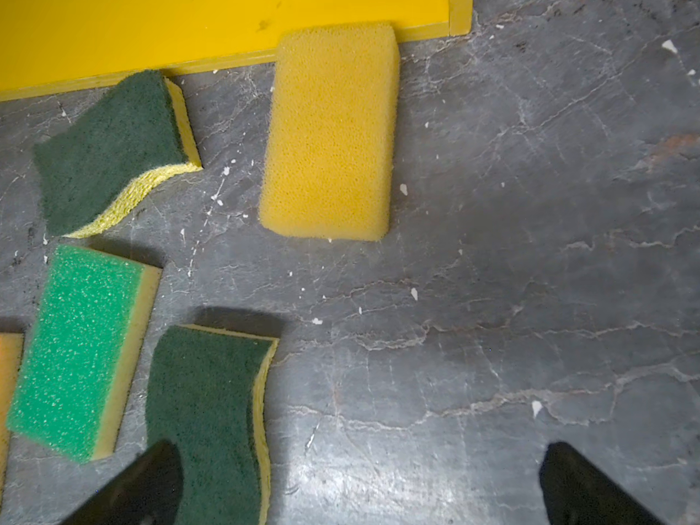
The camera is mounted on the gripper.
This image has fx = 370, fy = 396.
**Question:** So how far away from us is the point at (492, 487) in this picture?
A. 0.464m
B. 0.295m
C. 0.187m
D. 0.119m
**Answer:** C.

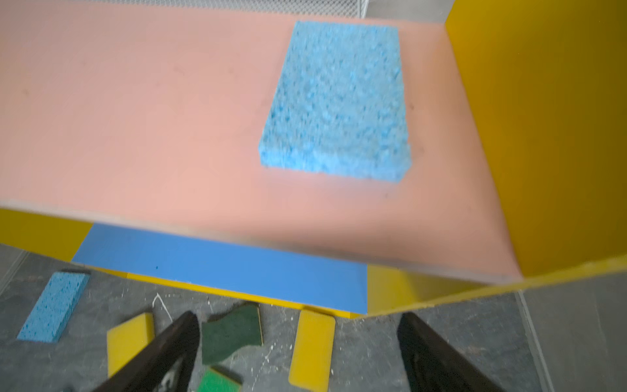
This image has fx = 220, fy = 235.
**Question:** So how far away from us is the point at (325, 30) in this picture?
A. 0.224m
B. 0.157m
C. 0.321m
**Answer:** B.

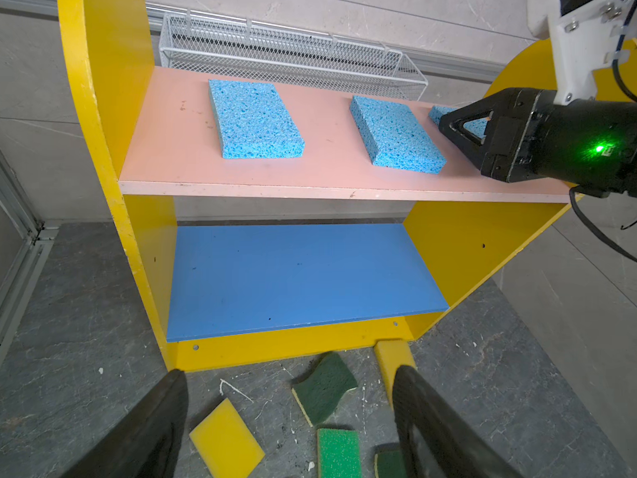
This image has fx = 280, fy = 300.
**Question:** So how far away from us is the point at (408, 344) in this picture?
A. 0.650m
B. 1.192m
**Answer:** A.

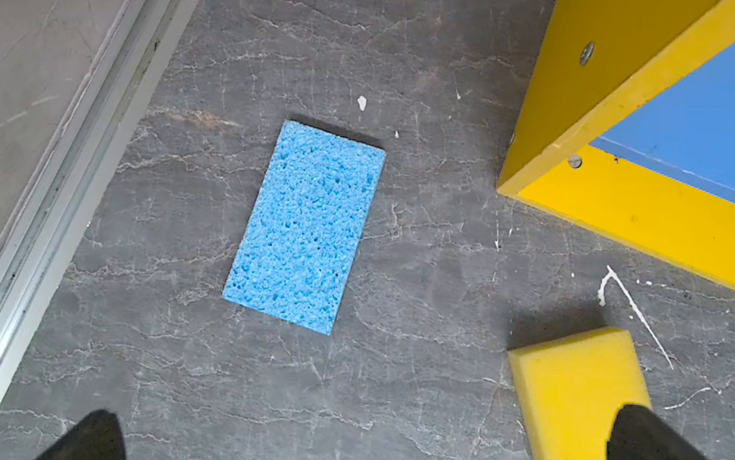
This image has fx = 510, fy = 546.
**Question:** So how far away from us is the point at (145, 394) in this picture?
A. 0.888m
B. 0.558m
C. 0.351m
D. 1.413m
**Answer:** C.

